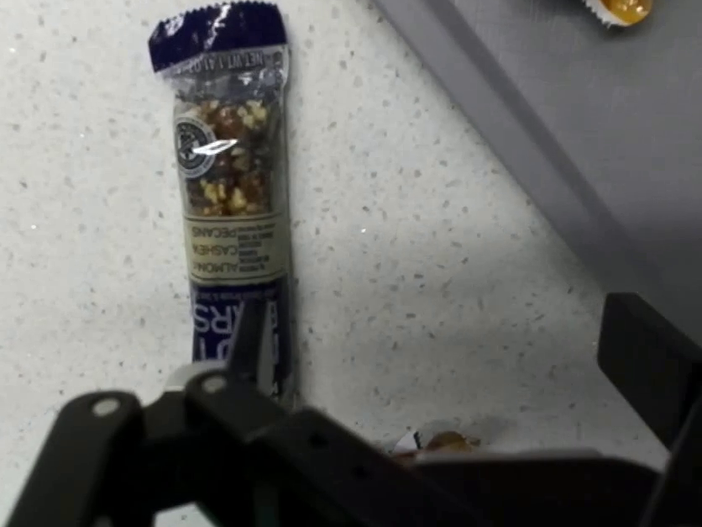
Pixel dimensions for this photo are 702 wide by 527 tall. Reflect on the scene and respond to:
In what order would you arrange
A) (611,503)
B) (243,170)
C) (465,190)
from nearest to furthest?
(611,503) → (243,170) → (465,190)

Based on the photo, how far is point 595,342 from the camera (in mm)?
240

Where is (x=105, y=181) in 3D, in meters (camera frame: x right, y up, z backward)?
(-0.088, 0.029, -0.214)

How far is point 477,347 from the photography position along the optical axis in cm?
23.9

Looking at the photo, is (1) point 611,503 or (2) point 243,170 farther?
(2) point 243,170

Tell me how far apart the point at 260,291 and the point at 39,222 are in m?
0.086

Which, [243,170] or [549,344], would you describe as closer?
[243,170]

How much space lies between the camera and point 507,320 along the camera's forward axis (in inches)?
9.29

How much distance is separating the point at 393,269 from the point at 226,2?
0.357 ft

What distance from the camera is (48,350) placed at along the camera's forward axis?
0.761 ft

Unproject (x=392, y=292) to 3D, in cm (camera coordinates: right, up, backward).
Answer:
(1.5, -1.1, -23.1)

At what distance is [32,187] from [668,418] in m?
0.207

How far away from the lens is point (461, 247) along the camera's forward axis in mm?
227

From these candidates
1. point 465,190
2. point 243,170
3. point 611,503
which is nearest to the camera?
point 611,503

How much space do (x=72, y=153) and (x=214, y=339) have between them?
0.270 feet

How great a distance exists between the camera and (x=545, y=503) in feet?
0.283

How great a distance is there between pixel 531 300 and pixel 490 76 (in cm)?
8.4

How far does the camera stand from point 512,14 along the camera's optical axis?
0.201 m

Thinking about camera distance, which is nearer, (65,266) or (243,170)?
(243,170)

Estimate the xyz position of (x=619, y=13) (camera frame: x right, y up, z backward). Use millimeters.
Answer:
(83, 77, -192)

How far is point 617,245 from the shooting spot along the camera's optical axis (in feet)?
0.707

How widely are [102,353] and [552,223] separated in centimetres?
17.2

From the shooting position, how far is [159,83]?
20.5 centimetres
